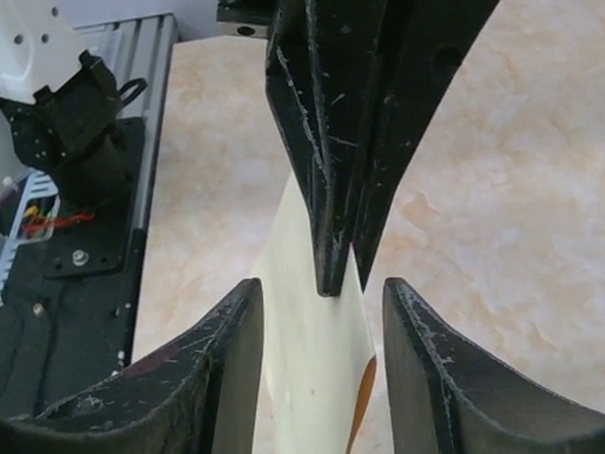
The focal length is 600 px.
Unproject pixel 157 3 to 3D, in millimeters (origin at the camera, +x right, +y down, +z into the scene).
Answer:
(-186, -290, 774)

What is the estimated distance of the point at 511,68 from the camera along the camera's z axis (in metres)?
0.612

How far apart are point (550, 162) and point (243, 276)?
0.957ft

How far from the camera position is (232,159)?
1.944 ft

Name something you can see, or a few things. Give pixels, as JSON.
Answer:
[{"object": "pale sheet", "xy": [299, 359]}]

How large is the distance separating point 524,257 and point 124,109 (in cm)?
45.2

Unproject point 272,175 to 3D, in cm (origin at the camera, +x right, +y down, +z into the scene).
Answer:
(-2.8, -4.9, 56.9)

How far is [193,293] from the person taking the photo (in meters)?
0.500

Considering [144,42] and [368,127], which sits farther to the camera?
[144,42]

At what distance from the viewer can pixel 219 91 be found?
0.664 metres

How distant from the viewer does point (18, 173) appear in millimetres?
622

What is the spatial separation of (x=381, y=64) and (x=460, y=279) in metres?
0.343

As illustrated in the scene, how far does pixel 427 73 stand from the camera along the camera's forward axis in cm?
14.9

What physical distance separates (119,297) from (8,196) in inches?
7.43

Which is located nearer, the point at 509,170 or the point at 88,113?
the point at 88,113

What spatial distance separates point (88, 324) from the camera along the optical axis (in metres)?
0.493

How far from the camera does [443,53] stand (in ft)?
0.482
